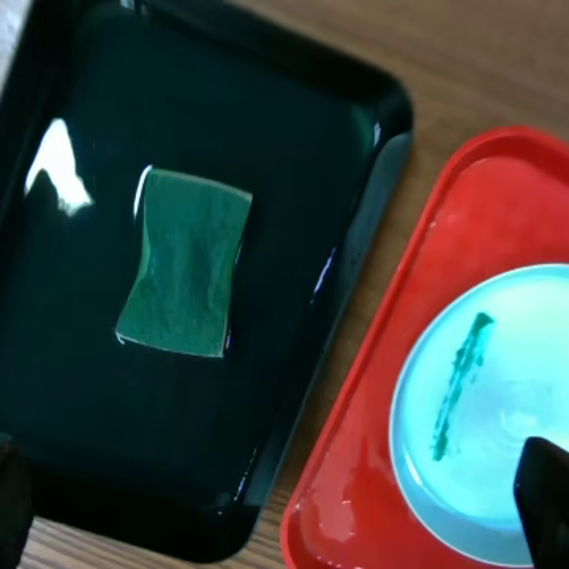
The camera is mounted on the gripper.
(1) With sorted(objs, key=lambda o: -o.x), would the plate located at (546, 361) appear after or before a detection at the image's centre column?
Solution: Before.
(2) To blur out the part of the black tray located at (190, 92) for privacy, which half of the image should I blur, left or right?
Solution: Left.
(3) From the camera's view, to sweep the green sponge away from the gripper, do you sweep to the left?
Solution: Yes.
